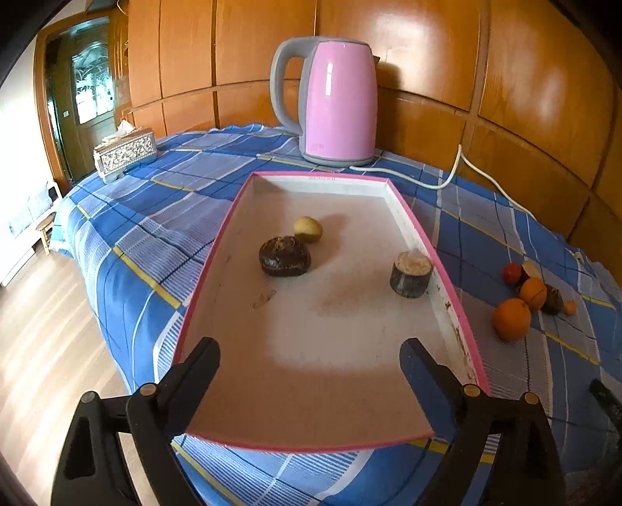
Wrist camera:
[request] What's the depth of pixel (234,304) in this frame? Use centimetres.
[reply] Approx. 18.2 cm.
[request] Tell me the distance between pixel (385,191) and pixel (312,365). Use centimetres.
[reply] Approx. 25.2 cm.
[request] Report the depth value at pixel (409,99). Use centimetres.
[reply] Approx. 40.4 cm.
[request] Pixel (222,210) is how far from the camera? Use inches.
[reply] Approx. 11.3 in.
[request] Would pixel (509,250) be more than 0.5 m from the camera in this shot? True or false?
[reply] False.
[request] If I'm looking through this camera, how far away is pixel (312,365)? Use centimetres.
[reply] Approx. 15.0 cm.
